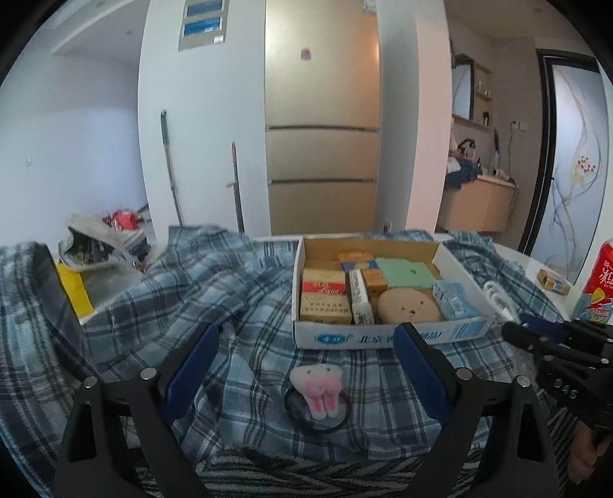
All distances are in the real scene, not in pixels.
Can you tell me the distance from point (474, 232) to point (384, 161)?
117.4 centimetres

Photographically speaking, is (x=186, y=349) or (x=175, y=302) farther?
(x=175, y=302)

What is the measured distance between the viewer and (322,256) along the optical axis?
1.233 feet

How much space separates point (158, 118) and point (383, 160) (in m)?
1.592

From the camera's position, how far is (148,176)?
1336 millimetres

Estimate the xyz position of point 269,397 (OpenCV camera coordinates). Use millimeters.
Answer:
(-30, 114, 168)

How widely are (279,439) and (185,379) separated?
0.121m

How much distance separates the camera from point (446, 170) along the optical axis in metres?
1.157

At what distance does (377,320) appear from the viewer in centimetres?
25.8

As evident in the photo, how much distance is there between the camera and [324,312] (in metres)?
0.244

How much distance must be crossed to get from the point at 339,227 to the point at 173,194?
46.00 inches

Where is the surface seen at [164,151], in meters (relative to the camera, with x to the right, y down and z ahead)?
(-0.972, -0.730, 1.273)

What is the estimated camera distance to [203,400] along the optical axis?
6.05 inches

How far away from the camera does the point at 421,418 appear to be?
154mm

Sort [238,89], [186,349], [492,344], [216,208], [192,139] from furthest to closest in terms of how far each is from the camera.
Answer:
[216,208] > [192,139] > [238,89] > [492,344] > [186,349]

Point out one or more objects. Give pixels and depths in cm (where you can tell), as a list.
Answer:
- pink plush hair tie (316, 391)
- blue plaid cloth (184, 298): 26.1 cm

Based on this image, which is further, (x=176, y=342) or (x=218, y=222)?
(x=218, y=222)

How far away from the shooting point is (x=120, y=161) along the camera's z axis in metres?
2.186
